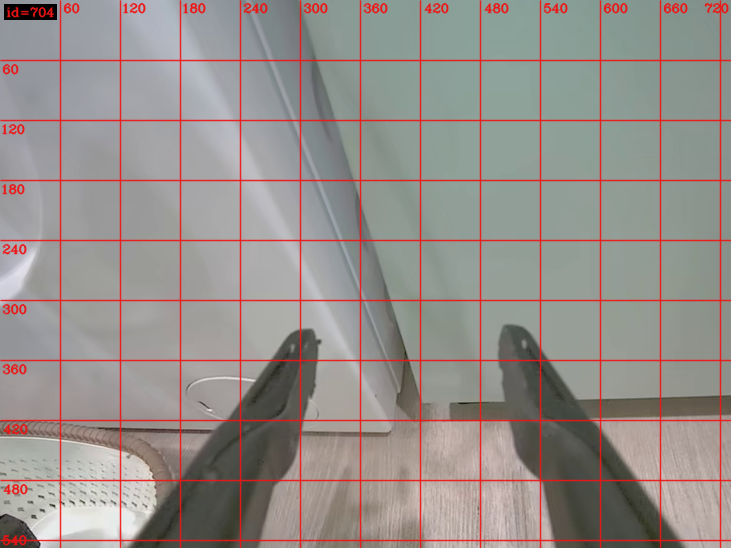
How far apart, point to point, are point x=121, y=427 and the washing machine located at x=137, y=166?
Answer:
37.5 centimeters.
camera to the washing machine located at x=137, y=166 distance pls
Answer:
19.7 centimeters.
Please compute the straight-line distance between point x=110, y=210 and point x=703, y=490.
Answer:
46.8 centimeters.
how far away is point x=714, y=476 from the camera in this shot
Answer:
34.9 centimeters.
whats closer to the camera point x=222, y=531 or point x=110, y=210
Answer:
Point x=222, y=531.
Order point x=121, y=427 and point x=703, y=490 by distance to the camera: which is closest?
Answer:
Point x=703, y=490.
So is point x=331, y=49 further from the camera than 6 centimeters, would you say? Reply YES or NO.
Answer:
YES.
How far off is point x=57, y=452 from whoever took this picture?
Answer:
37.8 centimeters.
